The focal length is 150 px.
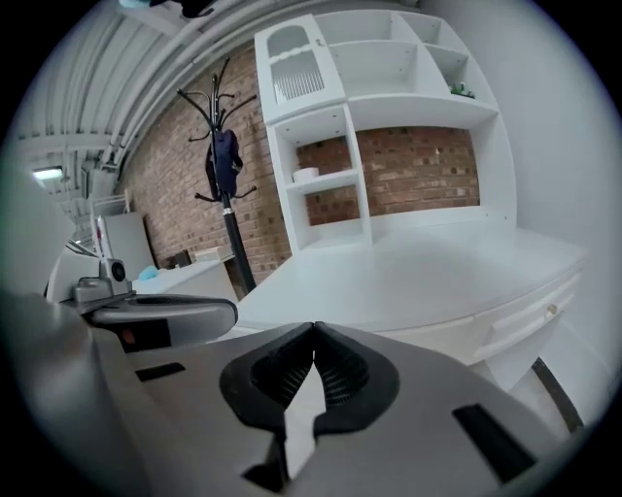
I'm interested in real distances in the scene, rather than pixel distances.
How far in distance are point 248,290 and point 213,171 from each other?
1.900 ft

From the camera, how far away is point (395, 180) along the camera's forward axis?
674 mm

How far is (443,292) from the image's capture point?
0.630 feet

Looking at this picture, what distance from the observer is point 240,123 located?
750 mm

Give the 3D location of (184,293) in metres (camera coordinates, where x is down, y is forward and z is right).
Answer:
(0.238, 0.622, -0.691)

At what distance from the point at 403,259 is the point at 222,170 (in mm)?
705

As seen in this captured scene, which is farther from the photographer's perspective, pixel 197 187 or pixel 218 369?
pixel 197 187

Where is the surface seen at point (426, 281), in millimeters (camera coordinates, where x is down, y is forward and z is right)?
(61, 234, 213)

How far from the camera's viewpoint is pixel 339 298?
25.3 cm

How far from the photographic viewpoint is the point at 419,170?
62.7cm

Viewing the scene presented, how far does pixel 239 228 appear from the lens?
0.97m

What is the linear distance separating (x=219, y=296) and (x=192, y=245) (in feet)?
2.21

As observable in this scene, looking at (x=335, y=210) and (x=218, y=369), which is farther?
(x=335, y=210)

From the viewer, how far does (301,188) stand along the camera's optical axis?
555 millimetres

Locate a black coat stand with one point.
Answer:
(234, 238)

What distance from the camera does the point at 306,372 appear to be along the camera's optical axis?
94 mm

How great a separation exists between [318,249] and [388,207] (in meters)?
0.48

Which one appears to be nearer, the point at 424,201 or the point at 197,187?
the point at 424,201

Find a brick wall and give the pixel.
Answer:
[169,165]
